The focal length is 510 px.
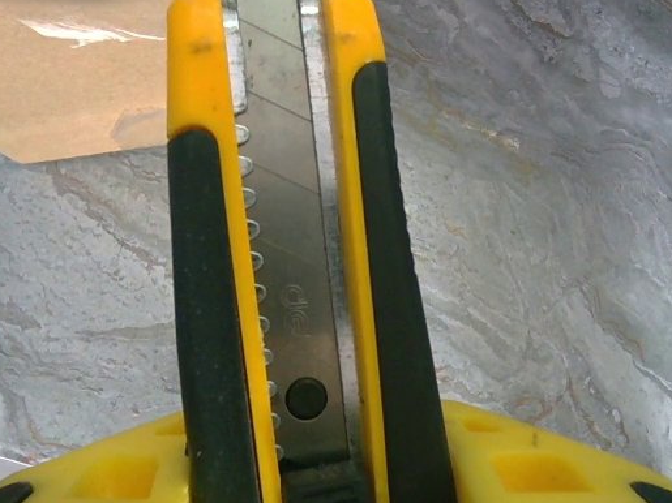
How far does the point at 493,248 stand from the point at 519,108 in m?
0.074

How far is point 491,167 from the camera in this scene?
0.819 feet

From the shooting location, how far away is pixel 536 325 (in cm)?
24.2

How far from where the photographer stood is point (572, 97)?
26.3 cm

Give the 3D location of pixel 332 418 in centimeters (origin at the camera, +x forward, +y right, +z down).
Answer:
(7.9, -0.1, 2.6)

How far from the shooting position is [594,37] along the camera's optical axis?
0.886 feet

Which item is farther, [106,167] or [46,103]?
[106,167]

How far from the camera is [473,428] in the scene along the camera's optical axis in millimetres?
80

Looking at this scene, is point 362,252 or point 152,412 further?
point 152,412

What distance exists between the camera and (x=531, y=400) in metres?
0.236

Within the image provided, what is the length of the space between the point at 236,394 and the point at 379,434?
19 mm

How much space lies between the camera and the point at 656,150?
0.873 ft

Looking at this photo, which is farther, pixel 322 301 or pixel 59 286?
pixel 59 286

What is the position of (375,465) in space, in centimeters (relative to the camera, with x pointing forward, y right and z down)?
(6.7, 0.5, 2.8)

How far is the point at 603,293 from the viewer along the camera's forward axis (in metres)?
0.250

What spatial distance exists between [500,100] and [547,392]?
0.143m

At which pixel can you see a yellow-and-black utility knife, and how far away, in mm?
[296, 248], 79 mm

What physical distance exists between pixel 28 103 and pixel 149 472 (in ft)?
0.473
